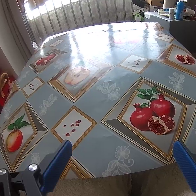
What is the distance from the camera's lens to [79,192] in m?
0.15

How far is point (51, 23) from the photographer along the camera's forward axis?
6.542 feet

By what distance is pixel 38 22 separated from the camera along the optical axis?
1941mm

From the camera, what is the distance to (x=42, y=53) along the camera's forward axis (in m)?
0.49

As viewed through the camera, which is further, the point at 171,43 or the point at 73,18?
the point at 73,18

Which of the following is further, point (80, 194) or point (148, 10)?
point (148, 10)

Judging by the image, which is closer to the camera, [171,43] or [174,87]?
[174,87]

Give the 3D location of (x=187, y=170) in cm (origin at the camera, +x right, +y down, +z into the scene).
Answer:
(6.4, 5.3, 6.3)

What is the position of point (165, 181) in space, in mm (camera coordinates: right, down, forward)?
(110, 144, 156)

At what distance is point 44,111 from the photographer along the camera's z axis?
262 millimetres

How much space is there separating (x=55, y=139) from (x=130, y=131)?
13.2cm

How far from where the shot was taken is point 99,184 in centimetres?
15.7

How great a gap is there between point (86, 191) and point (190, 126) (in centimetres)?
19.8

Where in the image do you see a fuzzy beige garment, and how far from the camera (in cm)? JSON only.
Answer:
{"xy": [111, 194], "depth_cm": 14.9}

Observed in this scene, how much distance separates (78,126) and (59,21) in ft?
8.01

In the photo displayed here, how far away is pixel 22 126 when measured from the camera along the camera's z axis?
0.25 metres

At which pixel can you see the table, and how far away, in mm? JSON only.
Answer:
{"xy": [101, 96], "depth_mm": 247}

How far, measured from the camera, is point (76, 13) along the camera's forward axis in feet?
6.22

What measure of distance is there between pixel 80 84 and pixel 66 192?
22.3cm
